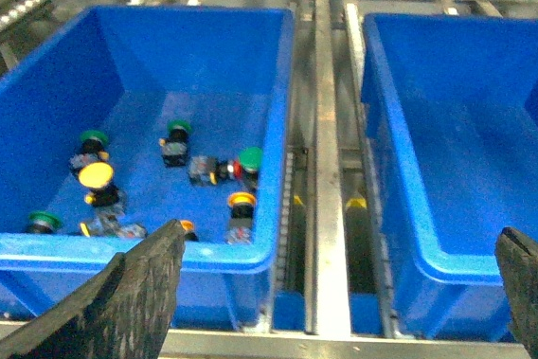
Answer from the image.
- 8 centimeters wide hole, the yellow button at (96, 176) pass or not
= yes
